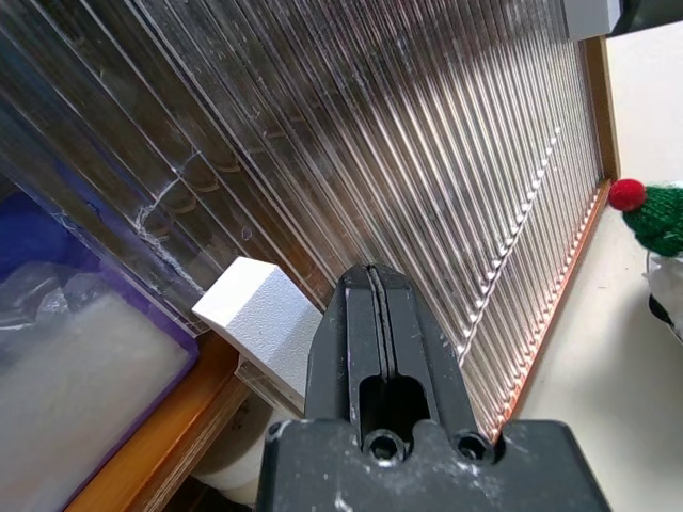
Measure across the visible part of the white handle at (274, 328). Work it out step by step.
Real size ≈ 1.9 cm
Edges: (247, 358), (304, 297)
Size in pixels = sqrt((304 - 247)^2 + (358 - 297)^2) = 83 px
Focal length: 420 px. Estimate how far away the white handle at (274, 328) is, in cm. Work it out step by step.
Depth = focal length * real size / size in pixels = 420 * 1.9 / 83 = 9.6 cm
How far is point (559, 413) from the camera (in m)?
0.210
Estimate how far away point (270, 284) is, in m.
0.096
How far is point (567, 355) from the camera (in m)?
0.228
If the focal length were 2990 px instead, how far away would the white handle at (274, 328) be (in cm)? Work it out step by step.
Depth = focal length * real size / size in pixels = 2990 * 1.9 / 83 = 68.4 cm
